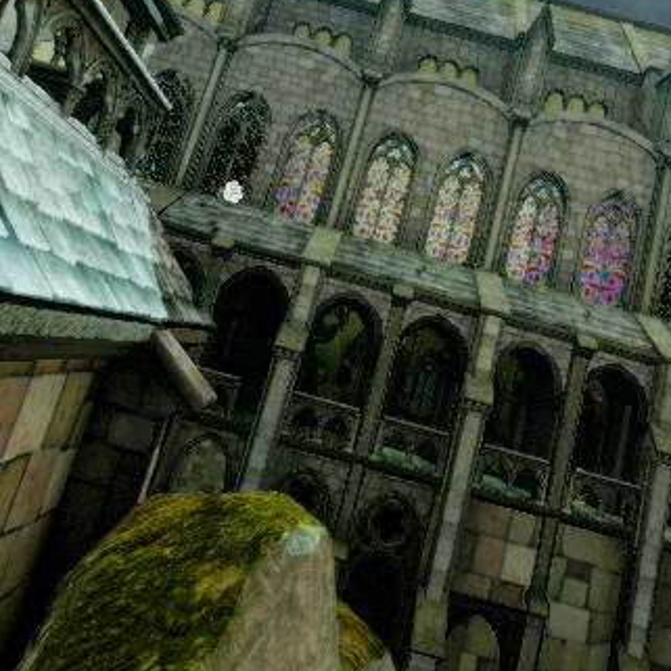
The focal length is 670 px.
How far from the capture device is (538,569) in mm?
21599

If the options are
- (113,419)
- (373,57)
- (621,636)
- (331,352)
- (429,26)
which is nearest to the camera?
(113,419)

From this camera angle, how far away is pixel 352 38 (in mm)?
28459

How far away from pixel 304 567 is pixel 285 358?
16004 millimetres

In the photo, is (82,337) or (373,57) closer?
(82,337)

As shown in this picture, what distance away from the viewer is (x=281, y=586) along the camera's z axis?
497 cm

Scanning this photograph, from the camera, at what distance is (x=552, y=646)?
2160 centimetres

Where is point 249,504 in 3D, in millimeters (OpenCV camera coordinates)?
(-640, 1225, 5519)

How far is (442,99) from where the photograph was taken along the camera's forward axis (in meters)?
25.0

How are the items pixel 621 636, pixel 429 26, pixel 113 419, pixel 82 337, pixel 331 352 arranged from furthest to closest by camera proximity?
pixel 331 352
pixel 429 26
pixel 621 636
pixel 113 419
pixel 82 337

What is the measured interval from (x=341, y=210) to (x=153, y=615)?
68.6 feet

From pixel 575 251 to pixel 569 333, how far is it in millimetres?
4601

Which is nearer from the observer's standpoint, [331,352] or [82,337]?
[82,337]

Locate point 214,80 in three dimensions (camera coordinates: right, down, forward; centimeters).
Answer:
(-468, -989, 2463)

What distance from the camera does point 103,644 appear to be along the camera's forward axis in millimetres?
4716

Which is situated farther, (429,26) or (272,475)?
(429,26)

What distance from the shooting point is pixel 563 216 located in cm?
2499

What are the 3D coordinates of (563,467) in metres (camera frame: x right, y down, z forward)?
(7.12, 3.86, 21.63)

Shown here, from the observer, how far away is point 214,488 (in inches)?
857

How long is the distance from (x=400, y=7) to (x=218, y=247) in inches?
495

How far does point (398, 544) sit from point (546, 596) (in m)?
4.65

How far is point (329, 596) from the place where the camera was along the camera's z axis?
545 cm

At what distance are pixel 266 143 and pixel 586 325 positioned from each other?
13390 mm
